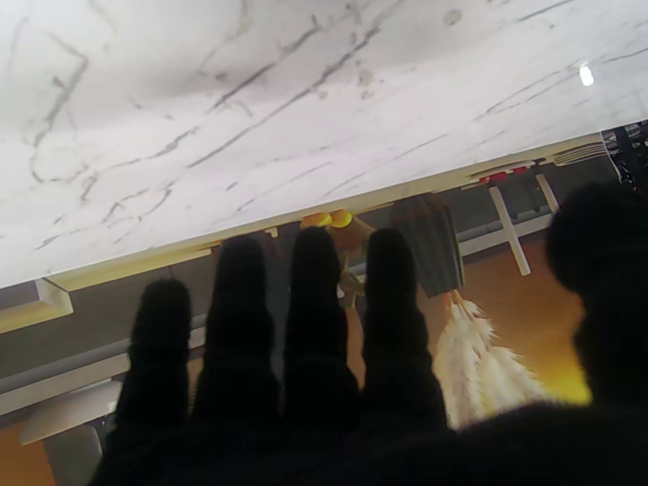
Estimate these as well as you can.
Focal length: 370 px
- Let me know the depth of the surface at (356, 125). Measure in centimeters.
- 21.3 centimeters
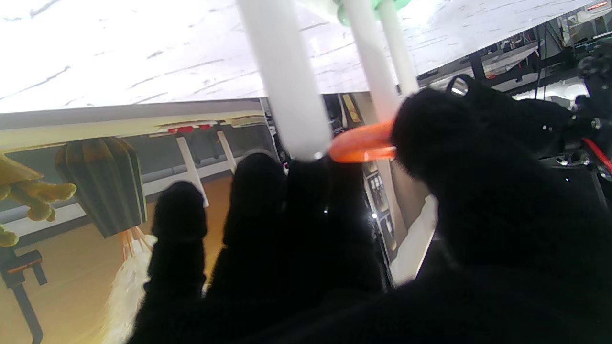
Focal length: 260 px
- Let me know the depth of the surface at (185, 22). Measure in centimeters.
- 19.2 centimeters
